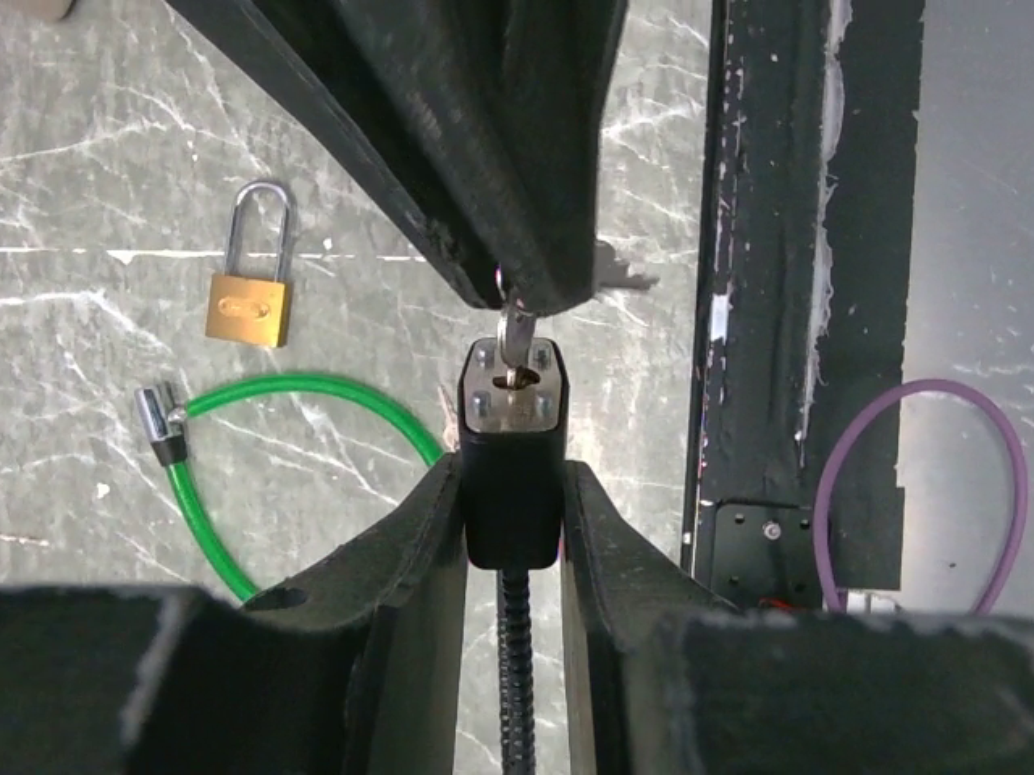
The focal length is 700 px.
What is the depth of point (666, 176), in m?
0.450
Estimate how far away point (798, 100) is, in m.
0.433
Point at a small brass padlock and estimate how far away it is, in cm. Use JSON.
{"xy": [251, 302], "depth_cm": 48.3}
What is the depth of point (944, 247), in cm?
42.1
